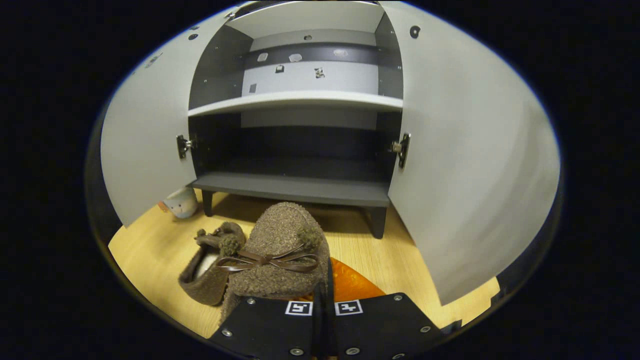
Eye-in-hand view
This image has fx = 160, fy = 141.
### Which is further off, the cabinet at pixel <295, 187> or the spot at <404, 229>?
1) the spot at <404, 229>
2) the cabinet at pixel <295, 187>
1)

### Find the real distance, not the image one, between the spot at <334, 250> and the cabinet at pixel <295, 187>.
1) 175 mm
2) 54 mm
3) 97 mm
1)

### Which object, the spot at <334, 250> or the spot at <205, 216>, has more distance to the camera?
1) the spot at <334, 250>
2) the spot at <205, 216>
2)

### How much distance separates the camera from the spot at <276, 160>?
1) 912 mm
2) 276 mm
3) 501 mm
3)

